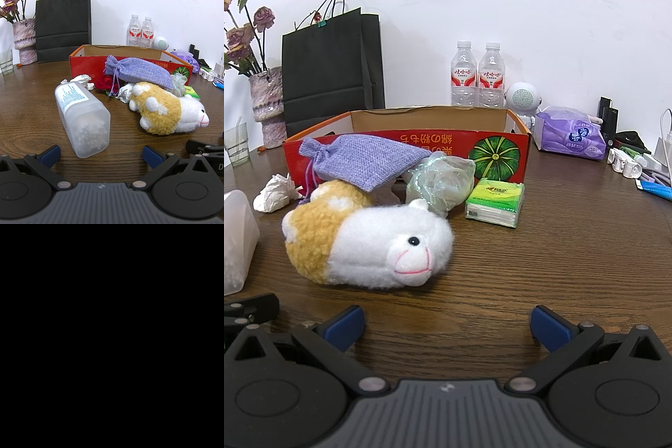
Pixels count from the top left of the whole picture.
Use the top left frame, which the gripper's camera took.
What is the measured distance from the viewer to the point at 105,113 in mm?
122

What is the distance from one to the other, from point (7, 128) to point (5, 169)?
14.9cm

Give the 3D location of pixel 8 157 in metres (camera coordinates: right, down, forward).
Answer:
(-0.077, 0.034, 0.069)

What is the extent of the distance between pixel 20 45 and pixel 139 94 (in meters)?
0.602

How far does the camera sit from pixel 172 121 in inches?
6.04

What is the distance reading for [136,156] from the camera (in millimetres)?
152

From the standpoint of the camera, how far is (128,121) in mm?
207

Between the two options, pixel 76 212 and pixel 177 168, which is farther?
pixel 177 168

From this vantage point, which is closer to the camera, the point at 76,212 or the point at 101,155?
the point at 76,212

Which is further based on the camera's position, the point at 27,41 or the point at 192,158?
the point at 27,41

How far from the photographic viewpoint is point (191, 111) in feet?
0.522

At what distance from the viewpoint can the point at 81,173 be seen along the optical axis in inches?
5.11

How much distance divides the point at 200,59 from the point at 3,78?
1061 mm

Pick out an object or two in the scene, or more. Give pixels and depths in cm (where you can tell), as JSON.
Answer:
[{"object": "red flower", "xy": [104, 82], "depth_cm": 25.9}, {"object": "yellow-and-white plush toy", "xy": [166, 112], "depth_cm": 15.1}, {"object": "red cardboard box", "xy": [89, 67], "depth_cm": 28.9}, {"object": "purple drawstring pouch", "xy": [139, 70], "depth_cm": 20.8}, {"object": "glass", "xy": [5, 61]}, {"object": "black bag", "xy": [63, 29], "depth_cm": 43.9}]

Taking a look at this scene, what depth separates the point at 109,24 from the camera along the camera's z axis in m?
0.535

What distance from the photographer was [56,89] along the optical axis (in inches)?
5.87

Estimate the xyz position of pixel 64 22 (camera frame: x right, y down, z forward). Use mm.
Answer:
(-189, -382, 419)

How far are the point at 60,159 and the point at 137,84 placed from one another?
15.9 cm
